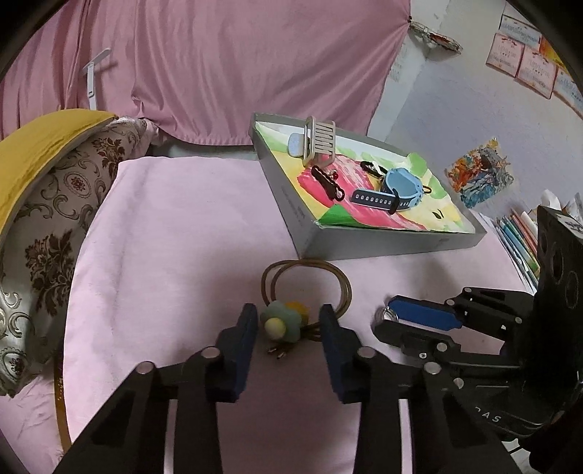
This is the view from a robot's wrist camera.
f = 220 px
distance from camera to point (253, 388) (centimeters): 10
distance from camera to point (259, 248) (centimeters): 16
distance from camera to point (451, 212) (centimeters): 32
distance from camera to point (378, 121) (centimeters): 113
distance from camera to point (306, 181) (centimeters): 23
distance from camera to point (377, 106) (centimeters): 105
